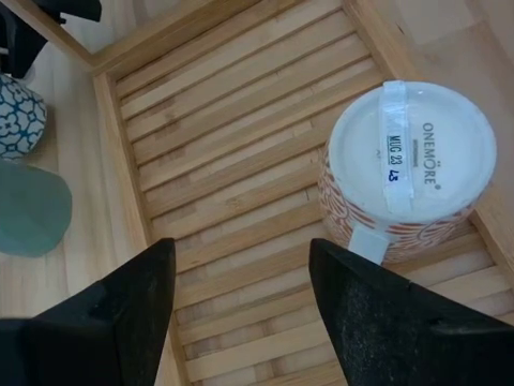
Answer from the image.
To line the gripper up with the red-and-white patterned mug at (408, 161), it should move 7.6 cm right and 1.7 cm up.
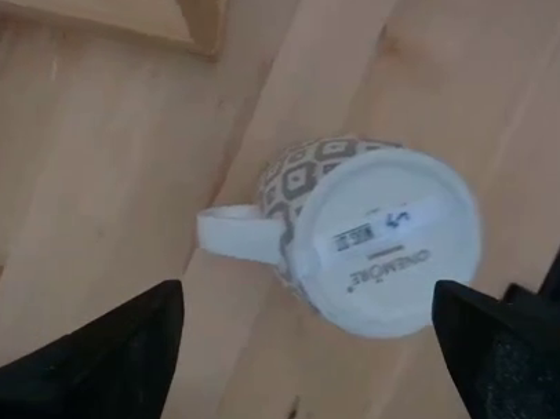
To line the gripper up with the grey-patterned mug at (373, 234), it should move 2.3 cm right and 0.1 cm up.
